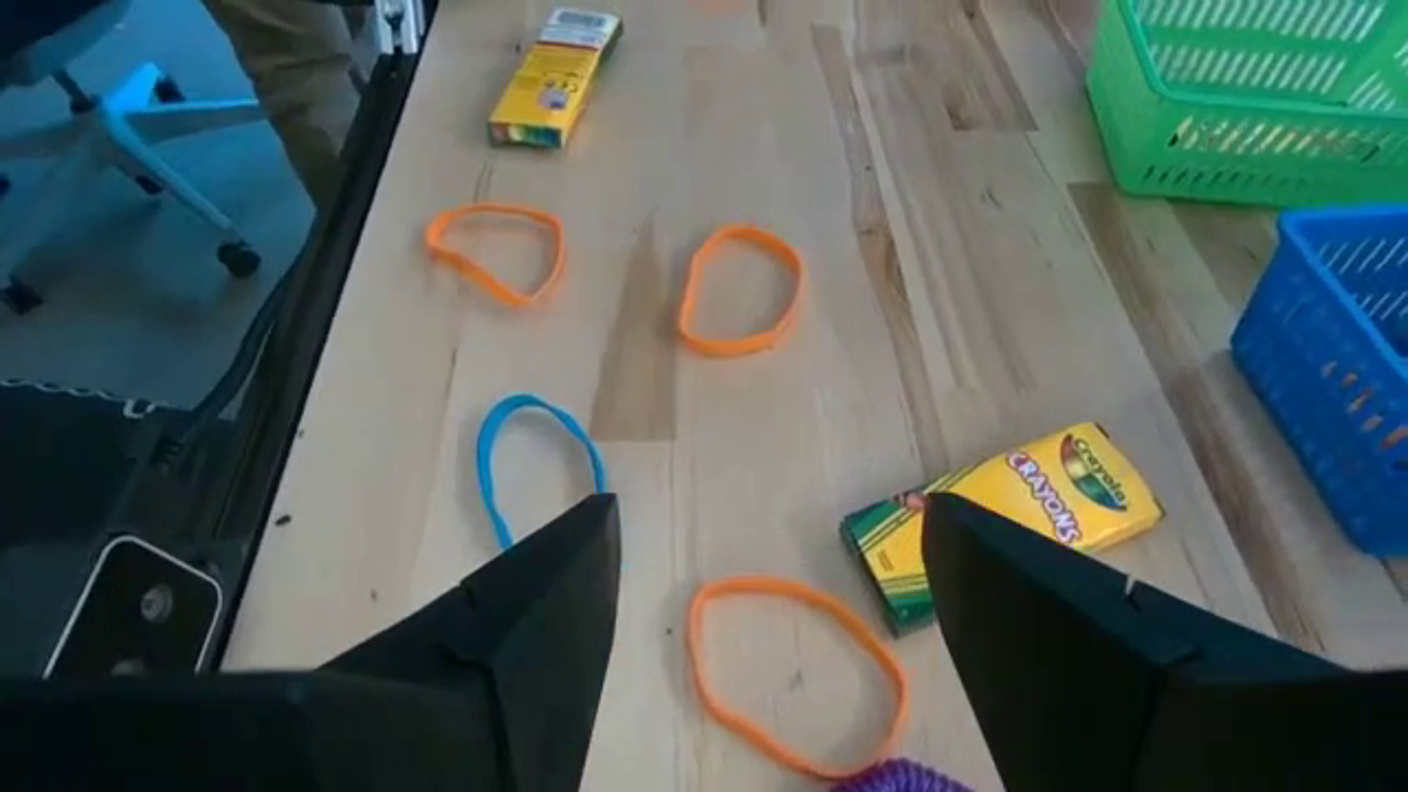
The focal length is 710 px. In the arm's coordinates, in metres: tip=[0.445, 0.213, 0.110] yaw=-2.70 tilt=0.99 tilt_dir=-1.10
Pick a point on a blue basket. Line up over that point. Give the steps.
Blue basket: pixel (1323, 328)
Going straight down, the gripper lands at: (773, 699)
Error right in the image ≈ 0.178 m
Error up in the image ≈ 0.101 m
Image right, in the arm's axes = (cos(yaw), sin(yaw)) = (cos(-2.70), sin(-2.70)) = (-0.904, -0.427)
Image up, in the arm's axes = (-sin(yaw), cos(yaw)) = (0.427, -0.904)
Move = error right * image right + error up * image up = 0.178 * (-0.904, -0.427) + 0.101 * (0.427, -0.904) = (-0.118, -0.167) m
Goal = tip + move = (0.445, 0.213) + (-0.118, -0.167) = (0.327, 0.046) m
Distance to move = sqrt((-0.118)^2 + (-0.167)^2) = 0.204 m
Lined up already (within 0.02 m)? 0.204 >= 0.02, so no
